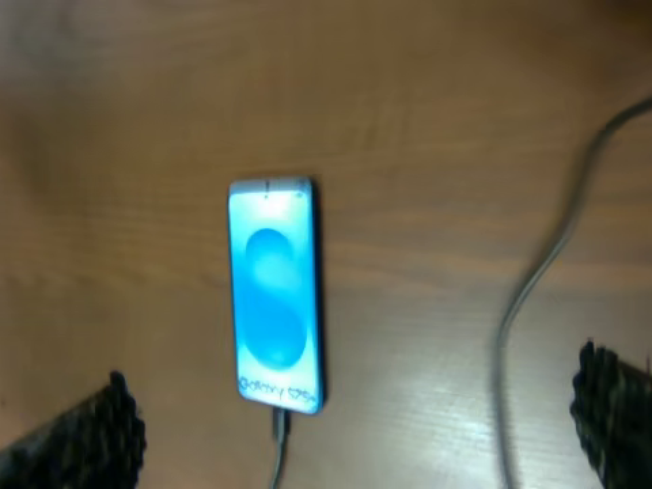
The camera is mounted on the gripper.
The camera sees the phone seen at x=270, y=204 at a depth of 30.6 centimetres.
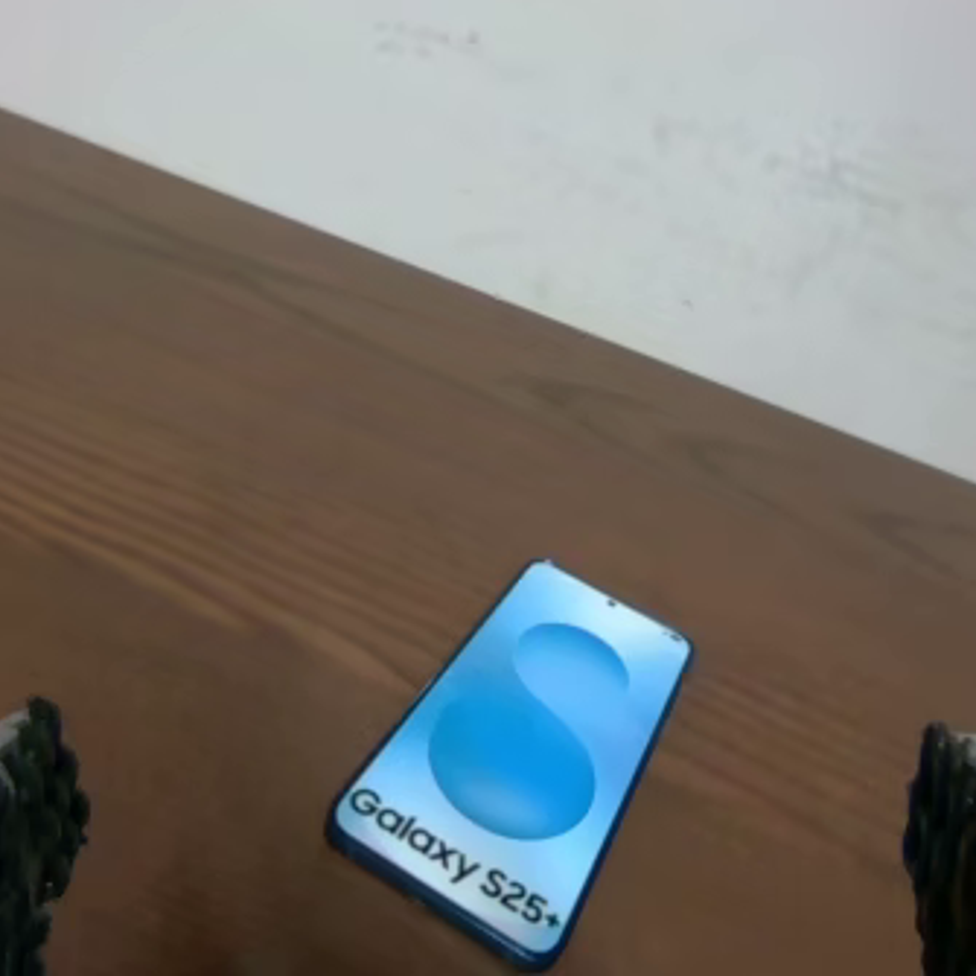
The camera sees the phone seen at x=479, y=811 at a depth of 28.1 centimetres.
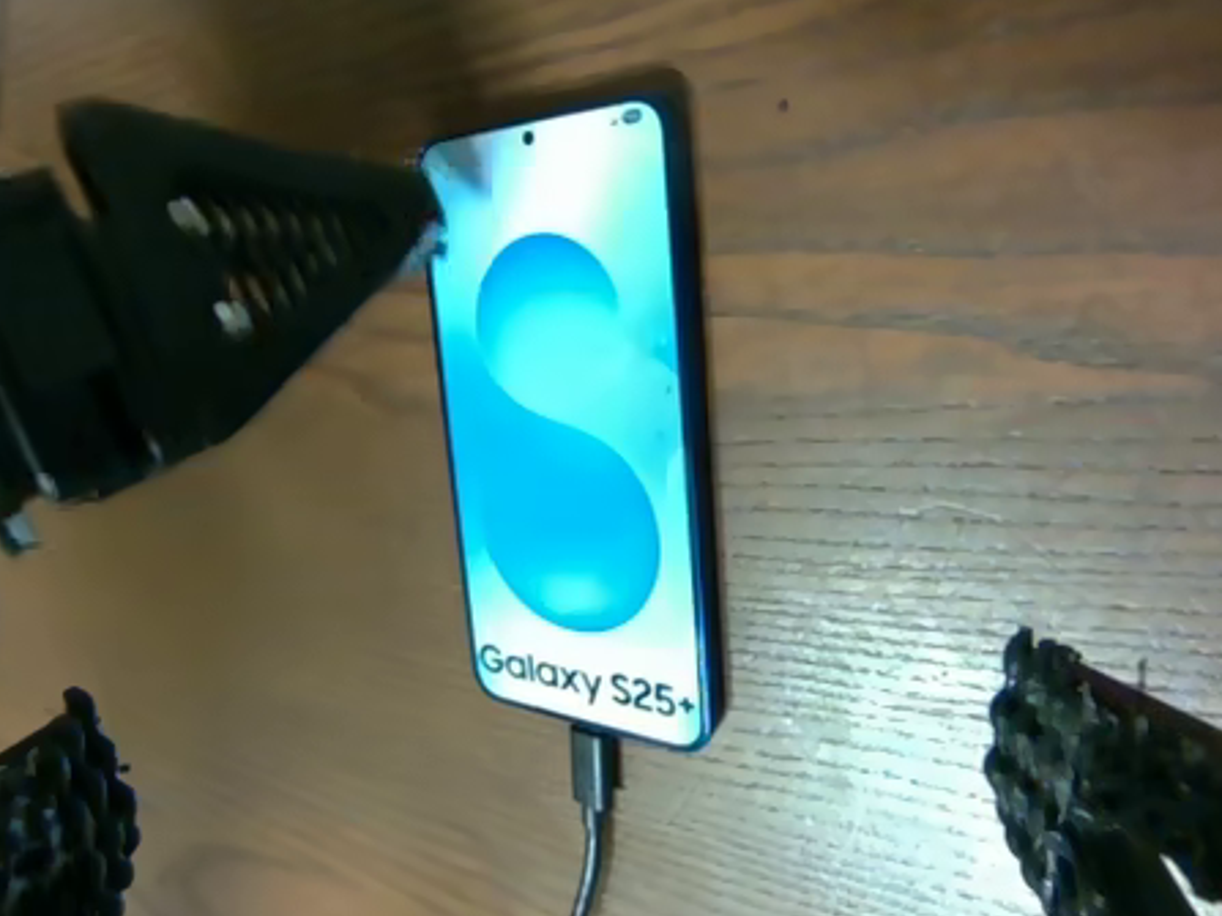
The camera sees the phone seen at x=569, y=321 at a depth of 21.5 centimetres.
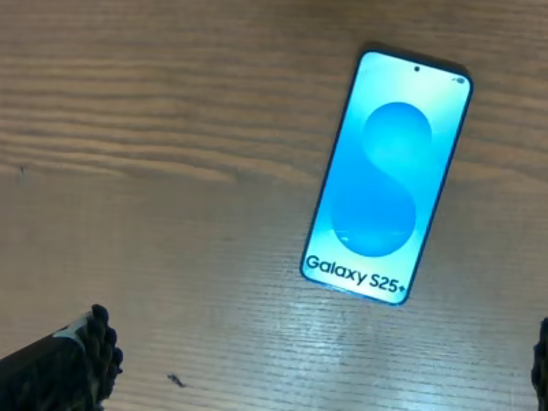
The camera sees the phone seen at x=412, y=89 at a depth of 28.2 centimetres.
